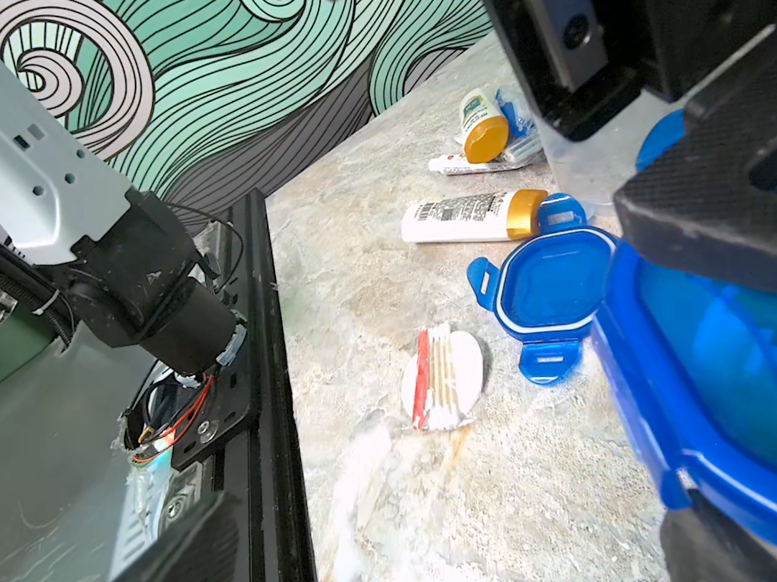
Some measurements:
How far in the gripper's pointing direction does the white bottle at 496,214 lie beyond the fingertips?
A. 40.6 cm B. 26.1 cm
B. 26.1 cm
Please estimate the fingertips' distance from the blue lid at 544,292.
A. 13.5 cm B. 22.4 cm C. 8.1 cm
B. 22.4 cm
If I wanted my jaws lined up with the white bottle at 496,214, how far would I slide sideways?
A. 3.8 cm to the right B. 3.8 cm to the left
A. 3.8 cm to the right
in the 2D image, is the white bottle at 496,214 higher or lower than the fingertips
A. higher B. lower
A. higher
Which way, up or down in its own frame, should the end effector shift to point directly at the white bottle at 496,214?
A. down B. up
A. down
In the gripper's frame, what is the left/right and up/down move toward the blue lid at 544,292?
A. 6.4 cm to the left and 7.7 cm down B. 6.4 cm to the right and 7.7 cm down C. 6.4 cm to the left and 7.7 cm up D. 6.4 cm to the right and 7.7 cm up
B. 6.4 cm to the right and 7.7 cm down
